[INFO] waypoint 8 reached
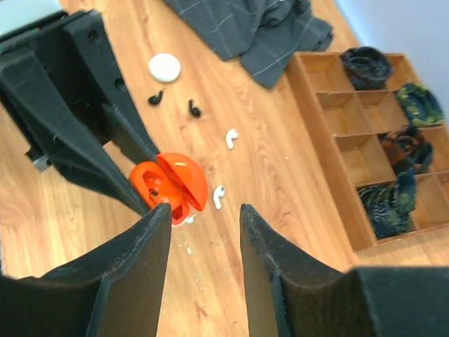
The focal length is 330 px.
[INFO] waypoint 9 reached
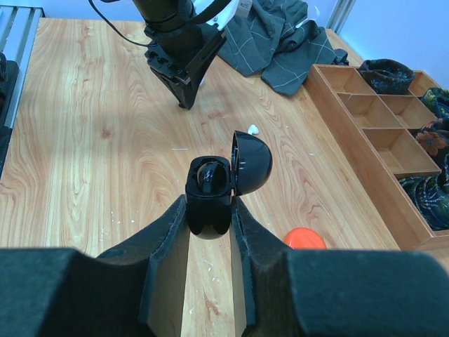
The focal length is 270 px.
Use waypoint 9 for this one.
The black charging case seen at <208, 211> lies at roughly 0.11 m from the camera.
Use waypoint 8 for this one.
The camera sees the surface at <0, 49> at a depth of 0.17 m.
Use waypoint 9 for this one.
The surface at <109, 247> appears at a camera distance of 0.28 m.
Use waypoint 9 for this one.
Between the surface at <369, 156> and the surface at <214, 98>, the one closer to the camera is the surface at <369, 156>.
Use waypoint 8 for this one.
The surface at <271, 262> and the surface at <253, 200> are 0.40 m apart.
